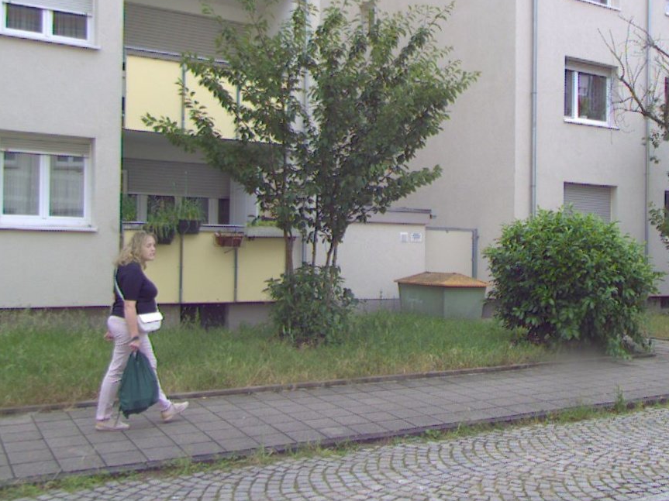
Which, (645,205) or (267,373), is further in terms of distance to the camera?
(645,205)

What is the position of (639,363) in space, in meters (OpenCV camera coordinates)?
(4.06, 1.44, 9.93)

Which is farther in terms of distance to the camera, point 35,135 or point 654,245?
point 654,245

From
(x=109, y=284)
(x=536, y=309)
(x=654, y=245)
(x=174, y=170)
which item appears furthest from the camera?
(x=654, y=245)

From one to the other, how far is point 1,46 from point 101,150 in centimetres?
201

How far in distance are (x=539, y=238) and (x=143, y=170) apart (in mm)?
7621

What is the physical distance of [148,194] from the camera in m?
14.9

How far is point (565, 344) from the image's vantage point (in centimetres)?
1106

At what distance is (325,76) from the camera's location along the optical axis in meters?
9.57

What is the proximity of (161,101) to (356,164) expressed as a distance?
3.75m

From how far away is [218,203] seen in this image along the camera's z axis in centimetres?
1560

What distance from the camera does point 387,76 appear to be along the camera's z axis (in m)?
10.5

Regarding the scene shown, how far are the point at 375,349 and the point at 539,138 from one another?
9071mm

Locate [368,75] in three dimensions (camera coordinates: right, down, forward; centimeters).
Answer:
(48, -231, 1046)

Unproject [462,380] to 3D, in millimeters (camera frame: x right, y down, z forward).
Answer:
(1466, 1426, 8648)

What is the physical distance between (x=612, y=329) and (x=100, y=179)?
8.23 meters

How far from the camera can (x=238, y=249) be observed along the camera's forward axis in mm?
13549

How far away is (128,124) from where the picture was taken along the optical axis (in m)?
12.7

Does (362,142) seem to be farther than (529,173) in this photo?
No

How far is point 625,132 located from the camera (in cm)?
1814

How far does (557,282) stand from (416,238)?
6.01 metres

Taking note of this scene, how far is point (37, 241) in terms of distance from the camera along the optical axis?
470 inches

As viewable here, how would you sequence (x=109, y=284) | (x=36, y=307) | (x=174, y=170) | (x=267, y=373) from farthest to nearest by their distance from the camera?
(x=174, y=170), (x=36, y=307), (x=267, y=373), (x=109, y=284)
